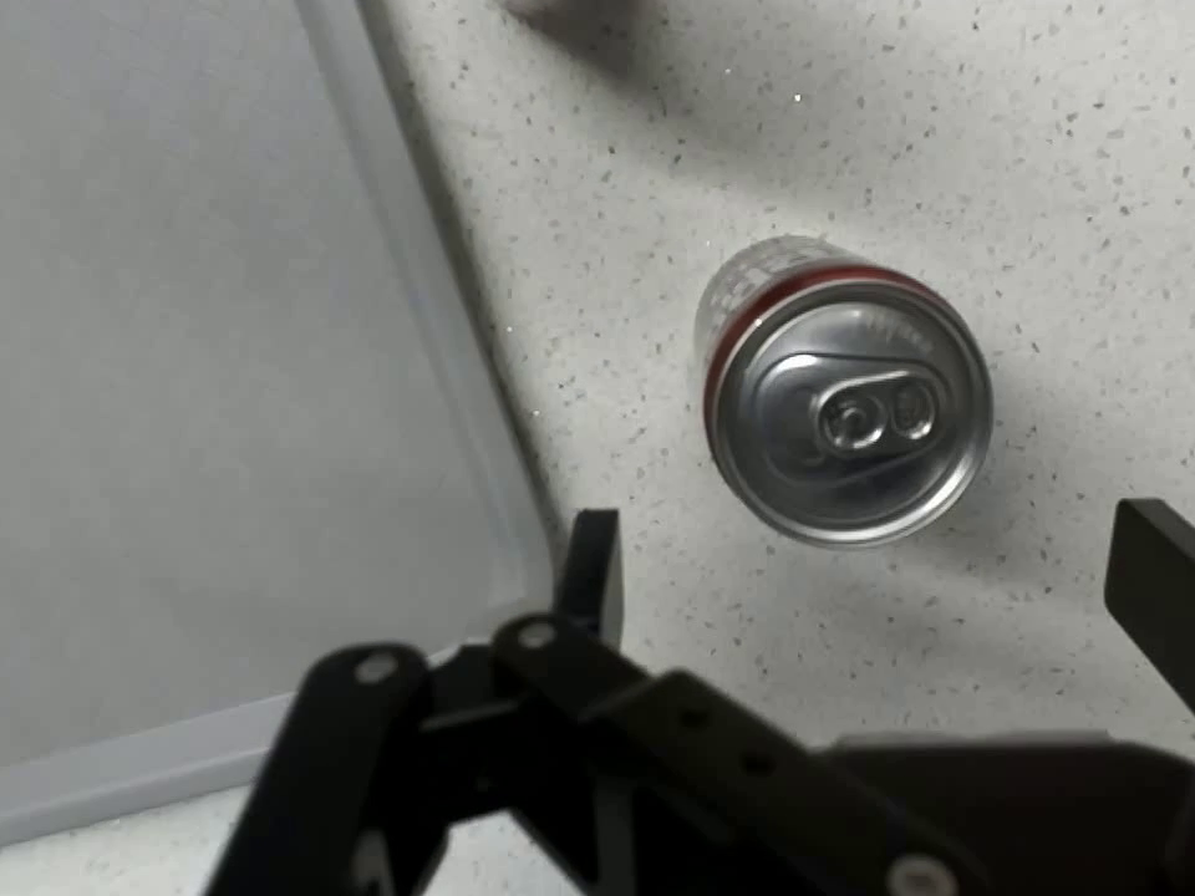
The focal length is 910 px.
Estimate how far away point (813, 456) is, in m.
0.176
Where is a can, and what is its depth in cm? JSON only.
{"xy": [844, 377], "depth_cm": 17.2}
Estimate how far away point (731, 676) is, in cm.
30.6
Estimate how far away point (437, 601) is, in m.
0.294
